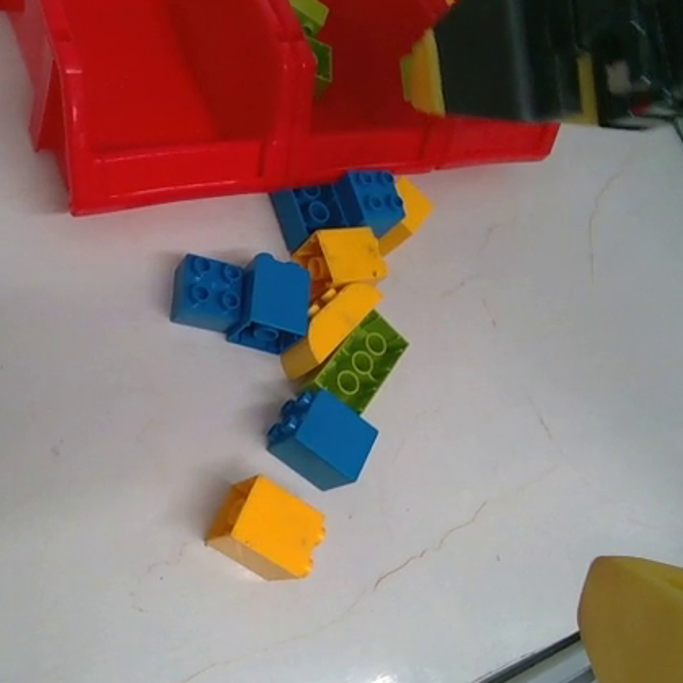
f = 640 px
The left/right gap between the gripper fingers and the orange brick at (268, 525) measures 6 mm to the right.
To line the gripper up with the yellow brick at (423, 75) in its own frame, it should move 68 mm to the right and 62 mm up.
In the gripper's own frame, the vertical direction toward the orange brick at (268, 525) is down.
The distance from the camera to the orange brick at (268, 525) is 283 mm.
